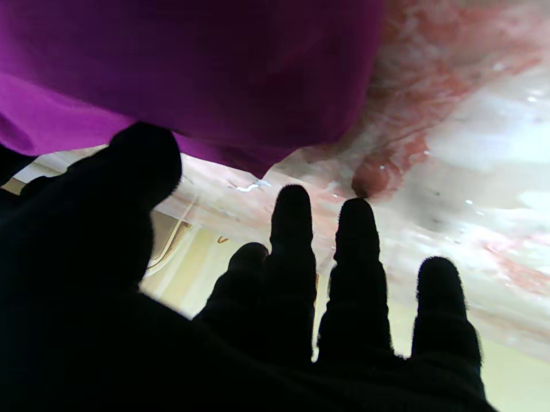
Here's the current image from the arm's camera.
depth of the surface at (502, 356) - 39.1 centimeters
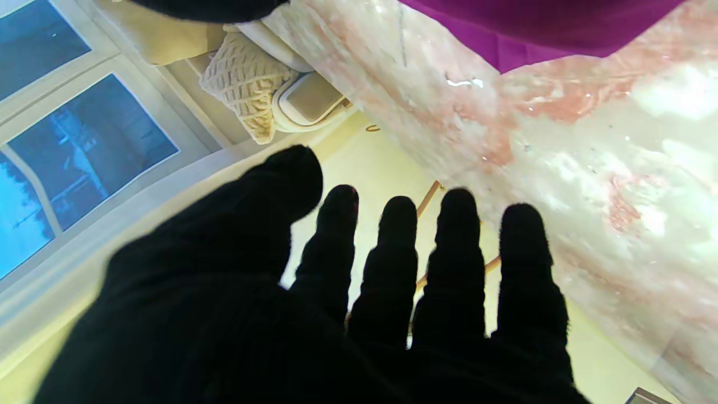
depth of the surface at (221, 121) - 61.7 centimeters
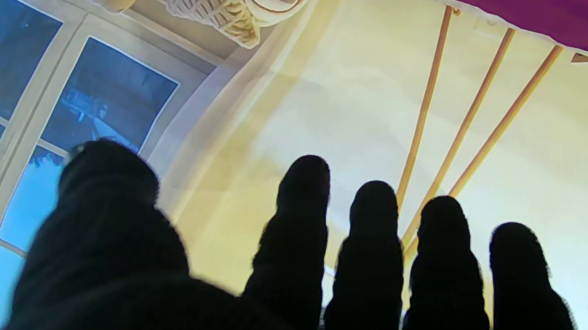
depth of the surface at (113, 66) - 78.0 centimeters
